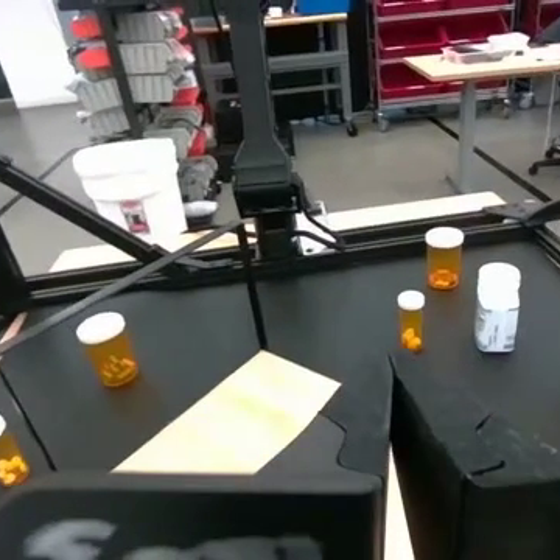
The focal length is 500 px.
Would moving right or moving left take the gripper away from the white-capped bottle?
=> Left
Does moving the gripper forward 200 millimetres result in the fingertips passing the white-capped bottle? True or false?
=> False
